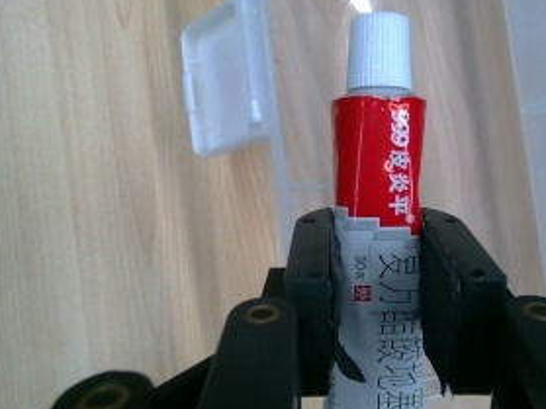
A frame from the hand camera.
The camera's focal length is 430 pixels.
> Should someone behind the camera, looking the same way, grab the red-and-white ointment tube with their left or right hand to avoid reaching across their body?
[a] right [b] left
a
> Does the ribbed white plastic cap at (378, 69) fall inside the right half of the frame?
[a] no [b] yes
b
> After a left-right mirror of this image, would the red-and-white ointment tube sit in the left or right half?
[a] left [b] right
a
